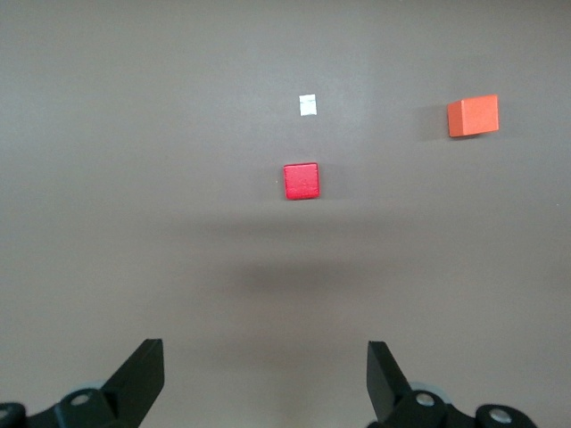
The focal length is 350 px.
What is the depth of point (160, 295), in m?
0.59
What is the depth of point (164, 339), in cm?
60.4
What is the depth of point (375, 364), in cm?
13.4
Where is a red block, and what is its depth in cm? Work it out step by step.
Position in the image: (300, 176)
Edge pixels: (300, 164), (303, 198)
Apparent size = √((303 - 300)² + (198 - 164)²) = 34 px
Actual size ≈ 4.9 cm
Distance = focal length · actual size / apparent size = 350 · 4.9 / 34 = 50.4 cm
